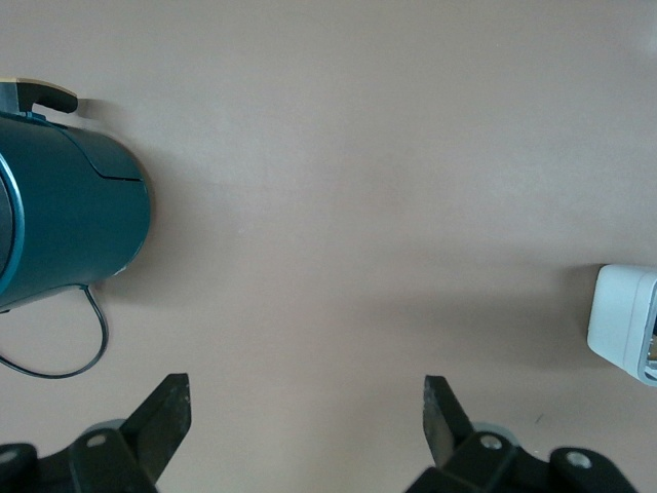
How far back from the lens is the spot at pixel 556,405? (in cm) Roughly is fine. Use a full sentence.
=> From the lens, the spot at pixel 556,405 is about 64cm away.
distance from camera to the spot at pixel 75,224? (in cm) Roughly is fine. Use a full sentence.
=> The camera sees the spot at pixel 75,224 at a depth of 44cm.
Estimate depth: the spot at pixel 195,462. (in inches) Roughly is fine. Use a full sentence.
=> Looking through the camera, the spot at pixel 195,462 is about 26in away.
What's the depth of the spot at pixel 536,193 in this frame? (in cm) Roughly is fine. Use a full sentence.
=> The camera sees the spot at pixel 536,193 at a depth of 60cm.
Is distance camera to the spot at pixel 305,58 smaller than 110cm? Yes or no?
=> Yes
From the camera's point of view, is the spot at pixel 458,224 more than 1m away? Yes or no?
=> No
